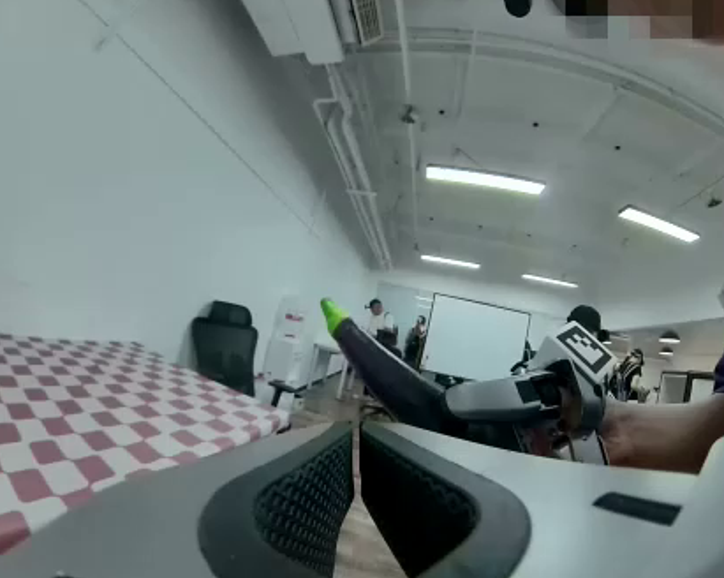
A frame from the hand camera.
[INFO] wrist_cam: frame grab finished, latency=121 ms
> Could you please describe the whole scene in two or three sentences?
This is a wide-angle view of a bright indoor room with white walls, exposed ceiling pipes and long ceiling lights. A table with a red and white checkered covering is on the left, with a black office chair behind it, and several people and a large white board are in the background. In the foreground are dark textured gripper jaws, with a dark purple eggplant with a green tip beyond them, next to another device bearing a black and white square marker.
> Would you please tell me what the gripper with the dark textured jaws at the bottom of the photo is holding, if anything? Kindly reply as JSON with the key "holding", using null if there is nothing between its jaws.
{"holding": null}
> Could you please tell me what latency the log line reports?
121 ms
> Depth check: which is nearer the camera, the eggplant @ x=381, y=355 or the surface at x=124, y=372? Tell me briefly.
the eggplant @ x=381, y=355
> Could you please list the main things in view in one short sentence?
In view are gripper jaws, an eggplant, a checkered tablecloth, a black office chair, a white board, ceiling lights and some people.
